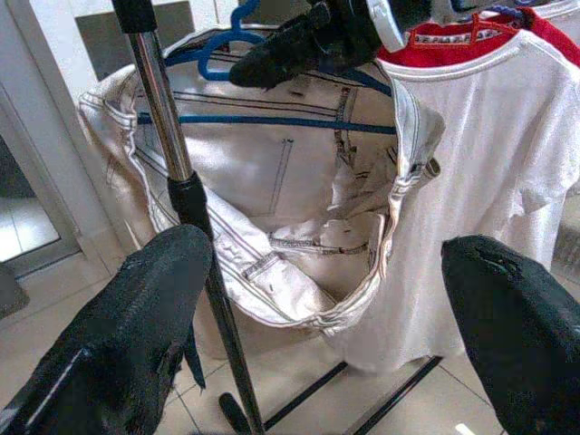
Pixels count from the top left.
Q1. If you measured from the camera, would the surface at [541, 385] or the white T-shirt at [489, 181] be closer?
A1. The surface at [541, 385] is closer.

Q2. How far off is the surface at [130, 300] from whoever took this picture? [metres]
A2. It's about 0.067 m away.

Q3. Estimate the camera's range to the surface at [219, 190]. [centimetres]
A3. 40.0 cm.

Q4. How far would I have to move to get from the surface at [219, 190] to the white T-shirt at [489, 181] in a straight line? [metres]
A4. 0.371 m

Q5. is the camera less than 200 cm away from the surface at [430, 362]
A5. Yes.

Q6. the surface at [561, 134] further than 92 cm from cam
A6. No.

